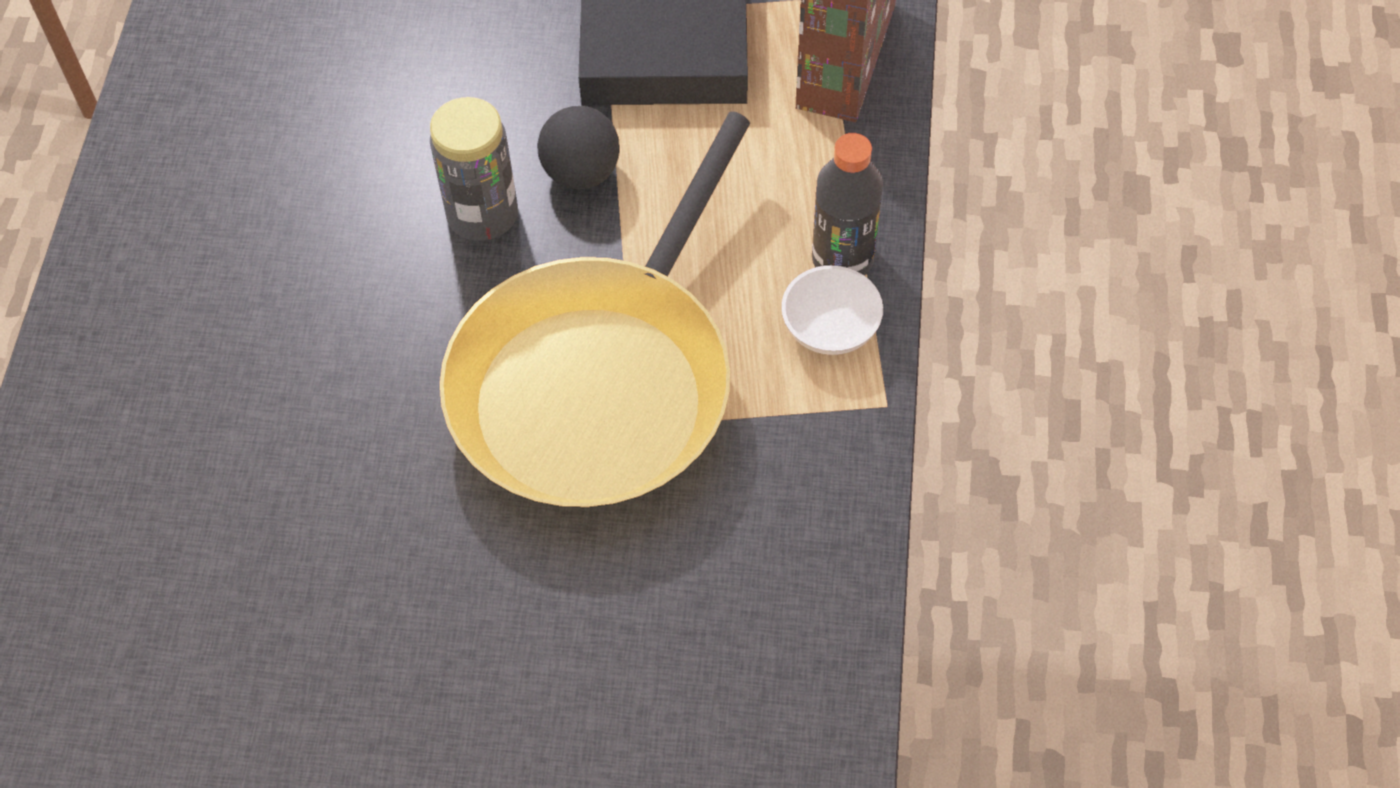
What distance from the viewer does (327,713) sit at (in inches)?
57.02

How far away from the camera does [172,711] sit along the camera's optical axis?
1451mm

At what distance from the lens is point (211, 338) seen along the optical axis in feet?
5.328

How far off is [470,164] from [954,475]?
110.7 centimetres

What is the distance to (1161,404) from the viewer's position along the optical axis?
2548mm

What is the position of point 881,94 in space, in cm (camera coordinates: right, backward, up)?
(17.0, -175.1, 28.0)

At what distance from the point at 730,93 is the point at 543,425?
381 mm

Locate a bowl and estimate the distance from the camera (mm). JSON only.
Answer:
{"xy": [832, 309], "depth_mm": 1625}

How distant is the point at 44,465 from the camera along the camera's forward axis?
1.562 metres

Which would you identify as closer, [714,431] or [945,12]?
[714,431]

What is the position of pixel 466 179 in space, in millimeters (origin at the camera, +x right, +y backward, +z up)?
(-198, -1588, 182)

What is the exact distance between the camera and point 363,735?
1.439m

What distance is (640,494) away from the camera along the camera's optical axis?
149.0 cm

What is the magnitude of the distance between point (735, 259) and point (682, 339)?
4.05 inches

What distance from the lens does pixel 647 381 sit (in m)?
1.591

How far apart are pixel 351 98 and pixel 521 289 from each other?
299 millimetres

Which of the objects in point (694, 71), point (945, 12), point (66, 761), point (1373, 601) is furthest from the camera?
point (945, 12)

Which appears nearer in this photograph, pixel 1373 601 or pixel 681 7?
pixel 681 7

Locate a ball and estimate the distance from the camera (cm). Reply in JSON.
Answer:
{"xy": [578, 147], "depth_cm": 164.1}
